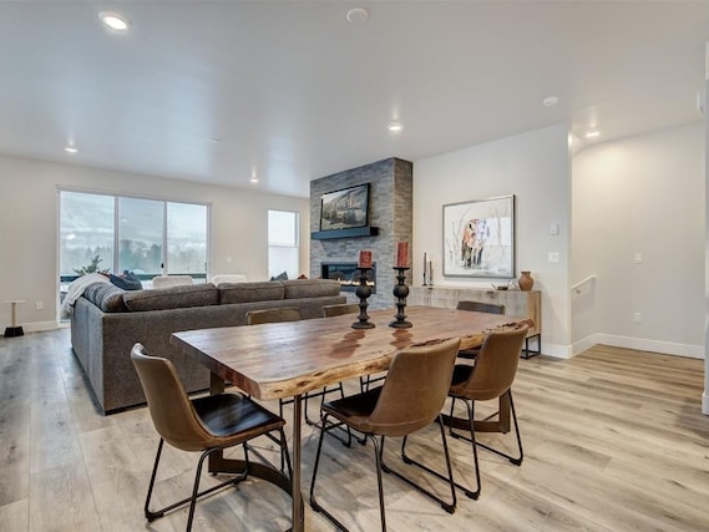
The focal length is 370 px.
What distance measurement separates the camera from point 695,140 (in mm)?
4158

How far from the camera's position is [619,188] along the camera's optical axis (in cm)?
473

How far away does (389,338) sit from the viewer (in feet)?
6.01

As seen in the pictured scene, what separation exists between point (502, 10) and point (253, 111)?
249 cm

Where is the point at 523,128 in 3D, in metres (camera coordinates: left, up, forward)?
(-1.95, 1.58, 4.32)

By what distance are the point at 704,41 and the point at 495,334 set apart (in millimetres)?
2767

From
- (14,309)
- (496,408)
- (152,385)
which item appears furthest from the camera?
(14,309)

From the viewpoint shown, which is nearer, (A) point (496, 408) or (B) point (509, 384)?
(B) point (509, 384)

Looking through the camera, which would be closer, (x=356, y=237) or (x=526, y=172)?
(x=526, y=172)

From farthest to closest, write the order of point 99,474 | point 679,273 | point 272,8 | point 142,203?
point 142,203 → point 679,273 → point 272,8 → point 99,474

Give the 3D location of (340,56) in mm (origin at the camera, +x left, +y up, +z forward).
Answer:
(104, 1575, 2804)

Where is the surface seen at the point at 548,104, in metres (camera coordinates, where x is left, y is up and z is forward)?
(-1.88, 1.57, 3.62)

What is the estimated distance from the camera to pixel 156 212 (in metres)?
6.94

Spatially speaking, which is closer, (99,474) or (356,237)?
(99,474)

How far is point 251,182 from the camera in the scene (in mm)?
7330

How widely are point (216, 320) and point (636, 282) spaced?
490 cm

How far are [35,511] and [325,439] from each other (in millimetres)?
1417

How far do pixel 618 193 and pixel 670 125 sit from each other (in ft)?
2.88

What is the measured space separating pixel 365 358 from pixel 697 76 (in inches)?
150

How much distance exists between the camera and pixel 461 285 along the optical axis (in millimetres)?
5087

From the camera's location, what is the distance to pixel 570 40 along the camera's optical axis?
2.61 m

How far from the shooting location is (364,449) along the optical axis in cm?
221

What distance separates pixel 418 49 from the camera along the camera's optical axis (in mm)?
2709
